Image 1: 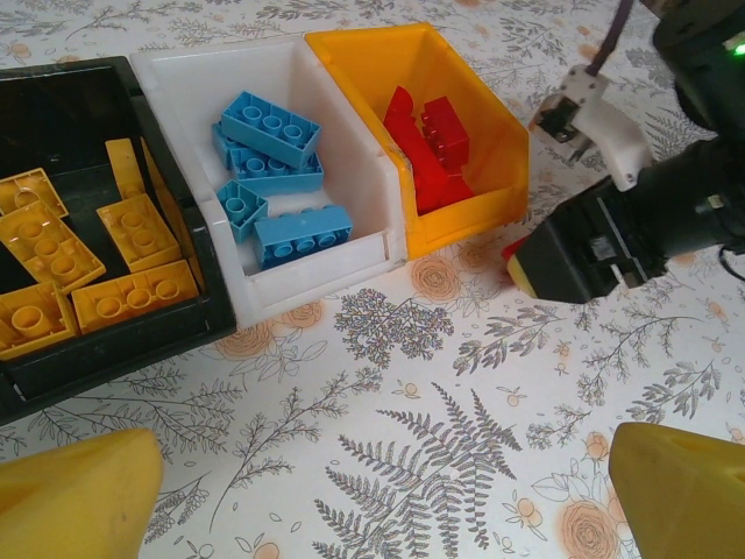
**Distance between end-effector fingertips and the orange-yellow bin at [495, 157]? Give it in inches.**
12.3 inches

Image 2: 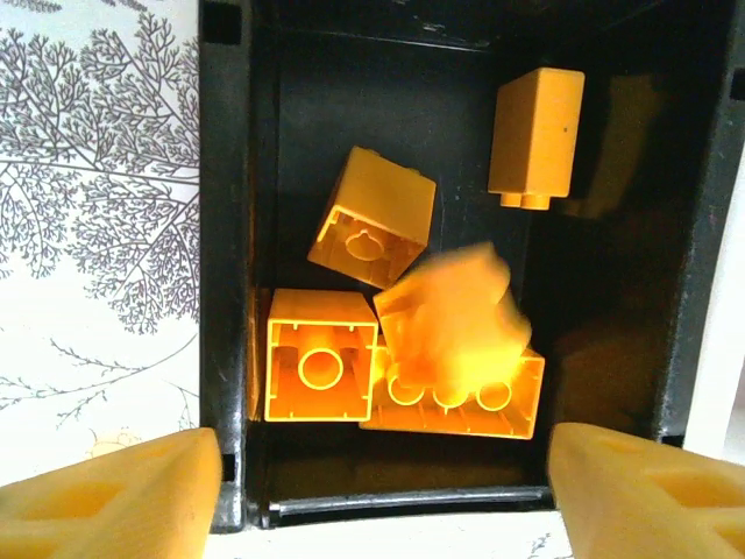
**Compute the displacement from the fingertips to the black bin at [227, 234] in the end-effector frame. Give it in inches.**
left: 1.2 inches, up: 1.6 inches, forward: 0.6 inches

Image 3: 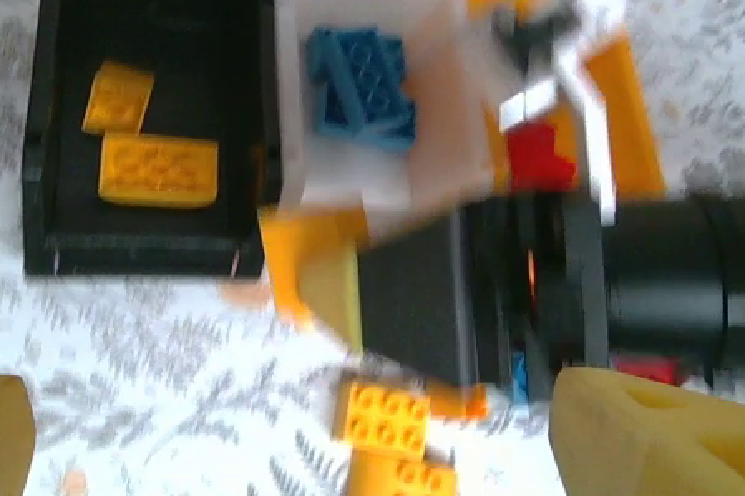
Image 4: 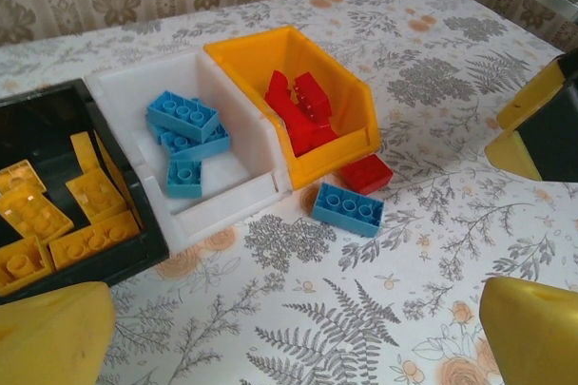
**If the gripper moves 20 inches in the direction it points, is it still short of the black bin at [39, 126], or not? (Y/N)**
N

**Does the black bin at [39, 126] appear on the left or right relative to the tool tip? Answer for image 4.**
left

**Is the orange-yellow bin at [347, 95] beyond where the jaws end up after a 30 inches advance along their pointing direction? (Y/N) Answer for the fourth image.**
N

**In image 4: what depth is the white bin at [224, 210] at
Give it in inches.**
12.3 inches

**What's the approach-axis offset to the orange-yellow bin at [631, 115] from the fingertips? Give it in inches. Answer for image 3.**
12.1 inches

